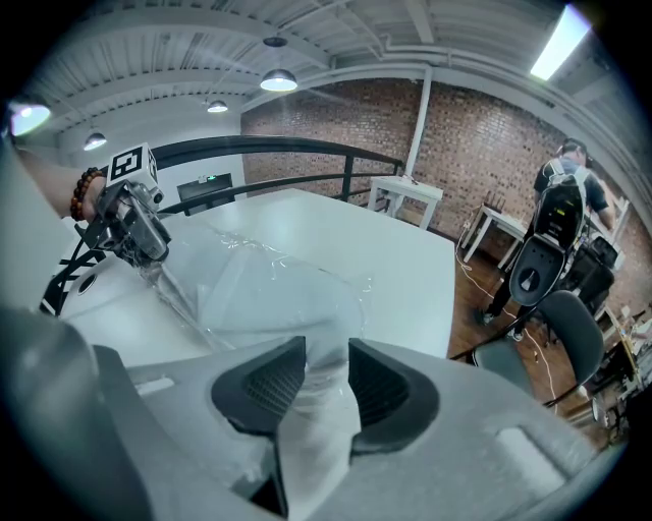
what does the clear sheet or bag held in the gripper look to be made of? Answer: thin transparent plastic
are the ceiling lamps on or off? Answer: switched on
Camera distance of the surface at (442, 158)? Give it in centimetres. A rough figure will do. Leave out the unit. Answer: 163
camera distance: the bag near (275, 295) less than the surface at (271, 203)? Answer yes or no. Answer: Yes.
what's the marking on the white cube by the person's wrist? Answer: black and white square fiducial-style marker
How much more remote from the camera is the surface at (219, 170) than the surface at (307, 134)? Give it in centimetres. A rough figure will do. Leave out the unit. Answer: 108
